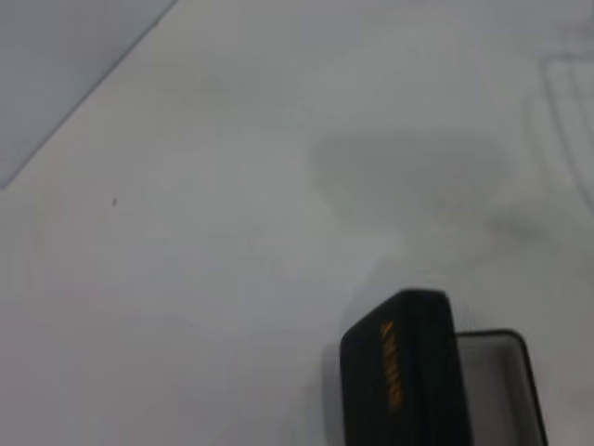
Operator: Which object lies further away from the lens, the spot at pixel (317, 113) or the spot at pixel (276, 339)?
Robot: the spot at pixel (317, 113)
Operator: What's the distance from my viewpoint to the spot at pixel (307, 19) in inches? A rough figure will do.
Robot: 15 inches
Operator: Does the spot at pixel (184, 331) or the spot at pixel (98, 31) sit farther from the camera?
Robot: the spot at pixel (98, 31)
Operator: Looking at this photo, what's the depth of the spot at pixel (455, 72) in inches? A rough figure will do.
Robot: 14 inches
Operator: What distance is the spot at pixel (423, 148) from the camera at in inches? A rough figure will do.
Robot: 13 inches
